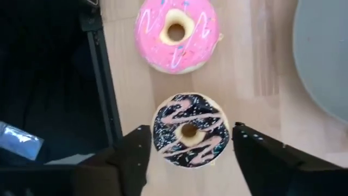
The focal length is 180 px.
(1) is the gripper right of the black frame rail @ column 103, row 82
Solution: Yes.
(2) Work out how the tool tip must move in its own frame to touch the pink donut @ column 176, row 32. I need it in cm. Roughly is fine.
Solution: 1 cm to the left, 6 cm up, 9 cm forward.
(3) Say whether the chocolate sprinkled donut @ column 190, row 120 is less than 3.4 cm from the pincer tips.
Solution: No.
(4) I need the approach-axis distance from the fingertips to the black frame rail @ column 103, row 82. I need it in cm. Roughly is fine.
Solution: 10 cm.
